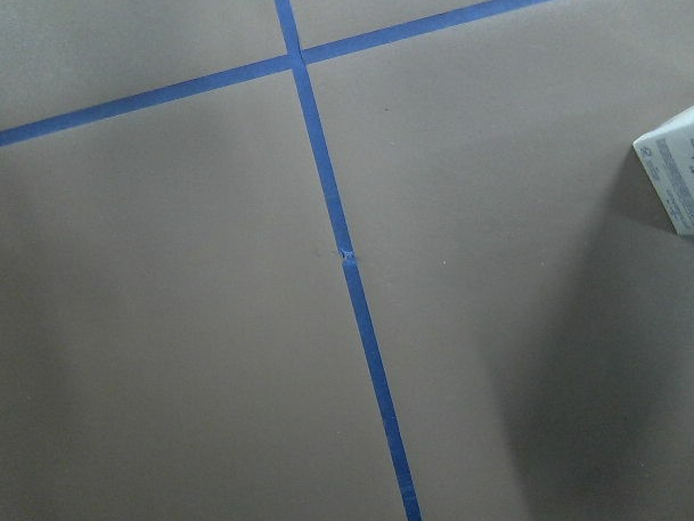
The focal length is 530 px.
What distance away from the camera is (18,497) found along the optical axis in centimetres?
36.7

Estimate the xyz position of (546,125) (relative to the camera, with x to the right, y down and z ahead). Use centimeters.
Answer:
(13.2, -8.9, 35.0)

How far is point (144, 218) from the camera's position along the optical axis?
1.170 feet

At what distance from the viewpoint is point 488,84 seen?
34.9cm

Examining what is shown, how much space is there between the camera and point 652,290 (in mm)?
355

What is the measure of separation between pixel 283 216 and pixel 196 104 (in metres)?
0.093

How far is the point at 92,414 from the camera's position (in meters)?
0.364

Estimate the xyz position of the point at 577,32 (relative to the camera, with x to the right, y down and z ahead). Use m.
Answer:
(0.151, -0.149, 0.347)

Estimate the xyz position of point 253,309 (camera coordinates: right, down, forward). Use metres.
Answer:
(-0.063, 0.033, 0.359)

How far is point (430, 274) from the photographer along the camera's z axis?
356mm

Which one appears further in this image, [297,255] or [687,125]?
[297,255]

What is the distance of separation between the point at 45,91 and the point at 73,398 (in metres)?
0.208

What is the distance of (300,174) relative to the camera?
354mm

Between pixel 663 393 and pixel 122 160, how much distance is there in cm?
39.8

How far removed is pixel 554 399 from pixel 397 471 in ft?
0.386

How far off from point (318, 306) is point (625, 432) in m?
0.226

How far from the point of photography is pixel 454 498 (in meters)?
0.364

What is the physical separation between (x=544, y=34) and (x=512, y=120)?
0.193ft

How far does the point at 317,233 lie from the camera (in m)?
0.356

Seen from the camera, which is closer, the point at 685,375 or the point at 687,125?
the point at 687,125
